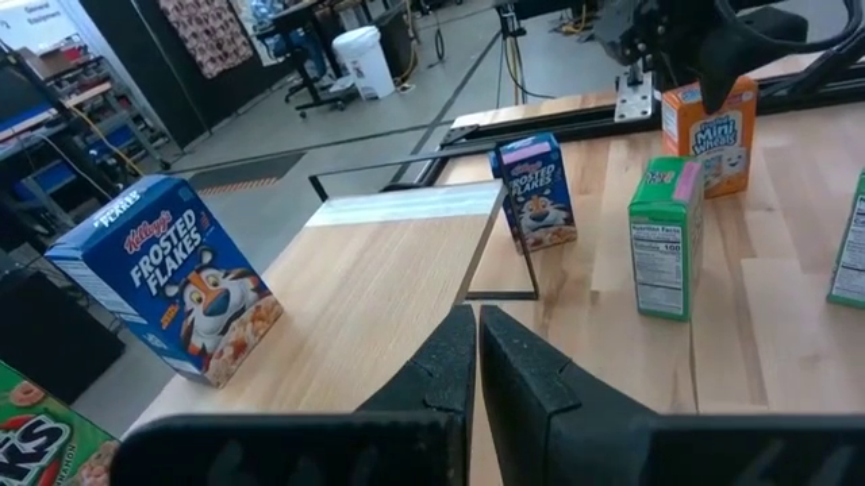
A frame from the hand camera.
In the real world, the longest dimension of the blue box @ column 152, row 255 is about 12.5 centimeters.
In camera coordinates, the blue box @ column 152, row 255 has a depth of 24.8 centimeters.
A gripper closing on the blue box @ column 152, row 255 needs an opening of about 7.9 centimeters.
